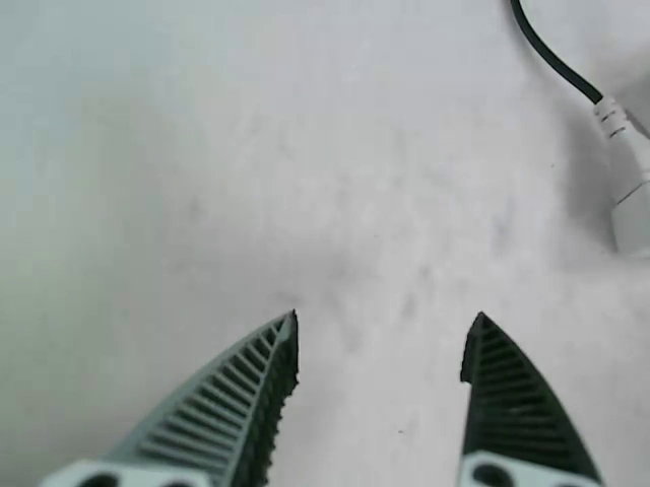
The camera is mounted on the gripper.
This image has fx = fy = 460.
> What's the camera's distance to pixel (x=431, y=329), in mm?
Approximately 171 mm.
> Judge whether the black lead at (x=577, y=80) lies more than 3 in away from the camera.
Yes.
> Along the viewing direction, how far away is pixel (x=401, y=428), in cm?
Approximately 16.6 cm.
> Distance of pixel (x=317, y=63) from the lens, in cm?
Approximately 19.9 cm.
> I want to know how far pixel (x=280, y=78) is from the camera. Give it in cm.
Approximately 19.9 cm.
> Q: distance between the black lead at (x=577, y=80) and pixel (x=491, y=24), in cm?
Approximately 4.2 cm.
